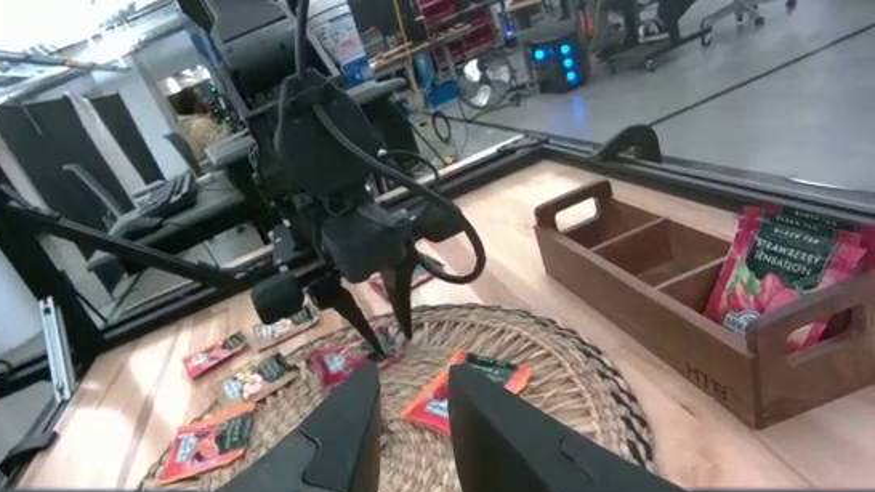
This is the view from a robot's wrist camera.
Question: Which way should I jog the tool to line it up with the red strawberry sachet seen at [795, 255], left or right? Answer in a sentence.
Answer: Aligning the TCP with the red strawberry sachet seen at [795, 255] requires a shift to the right.

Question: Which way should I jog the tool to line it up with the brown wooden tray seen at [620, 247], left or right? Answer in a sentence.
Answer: Aligning the TCP with the brown wooden tray seen at [620, 247] requires a shift to the right.

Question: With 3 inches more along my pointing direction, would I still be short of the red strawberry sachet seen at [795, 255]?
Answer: yes

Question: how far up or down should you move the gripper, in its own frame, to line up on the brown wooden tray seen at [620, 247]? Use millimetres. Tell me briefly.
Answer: Move the gripper 51 millimetres down.

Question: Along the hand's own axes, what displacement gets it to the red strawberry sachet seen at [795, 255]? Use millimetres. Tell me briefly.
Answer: You'd move 219 millimetres right, 23 millimetres down and 169 millimetres forward.

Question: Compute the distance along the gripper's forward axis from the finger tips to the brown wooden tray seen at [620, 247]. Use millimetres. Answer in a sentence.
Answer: In the gripper's forward direction, the gap from the tips to the brown wooden tray seen at [620, 247] measures 282 millimetres.

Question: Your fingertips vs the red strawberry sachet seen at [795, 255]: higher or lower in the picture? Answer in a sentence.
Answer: The fingertips are lower in the picture.

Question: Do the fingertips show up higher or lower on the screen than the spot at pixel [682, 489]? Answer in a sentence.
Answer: In the picture, the fingertips appear higher than the spot at pixel [682, 489].

